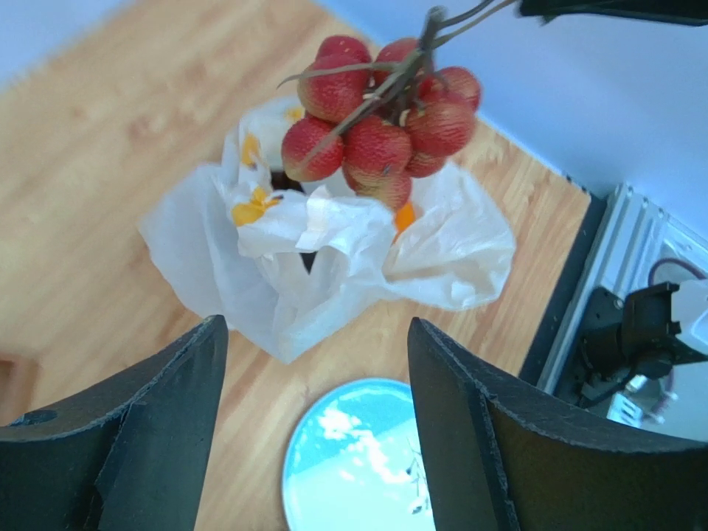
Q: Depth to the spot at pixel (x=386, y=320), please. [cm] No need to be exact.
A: About 57 cm
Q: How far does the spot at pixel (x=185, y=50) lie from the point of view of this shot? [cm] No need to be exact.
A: About 63 cm
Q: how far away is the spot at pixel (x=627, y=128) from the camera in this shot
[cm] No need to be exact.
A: About 72 cm
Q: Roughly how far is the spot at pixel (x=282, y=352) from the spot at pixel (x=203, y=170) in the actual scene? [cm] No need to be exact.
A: About 16 cm
